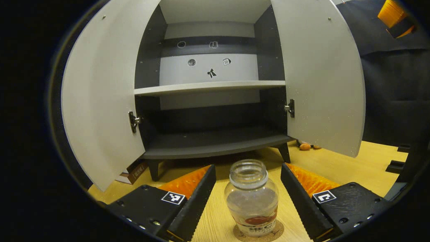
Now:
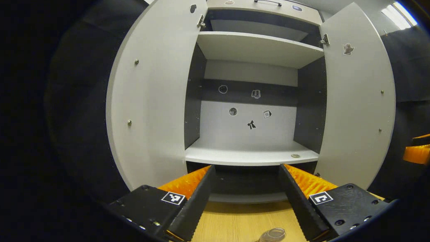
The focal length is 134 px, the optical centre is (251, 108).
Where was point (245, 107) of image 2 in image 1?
[204, 57]
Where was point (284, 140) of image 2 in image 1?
hidden
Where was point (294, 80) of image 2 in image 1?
[251, 33]
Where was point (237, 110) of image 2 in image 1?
[195, 61]
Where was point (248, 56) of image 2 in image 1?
[204, 13]
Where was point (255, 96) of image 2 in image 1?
[213, 46]
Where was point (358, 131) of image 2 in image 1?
[313, 36]
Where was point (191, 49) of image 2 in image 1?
[157, 6]
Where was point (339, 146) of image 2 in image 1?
[301, 60]
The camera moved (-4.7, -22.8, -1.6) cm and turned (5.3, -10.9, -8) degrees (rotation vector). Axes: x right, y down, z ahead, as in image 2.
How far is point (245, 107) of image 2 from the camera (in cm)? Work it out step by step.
In image 1: (204, 57)
Lens distortion: too large to triangulate
Depth by eye ≈ 62.0 cm
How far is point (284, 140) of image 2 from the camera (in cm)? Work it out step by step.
In image 1: hidden, so can't triangulate
Depth by eye ≈ 66.3 cm
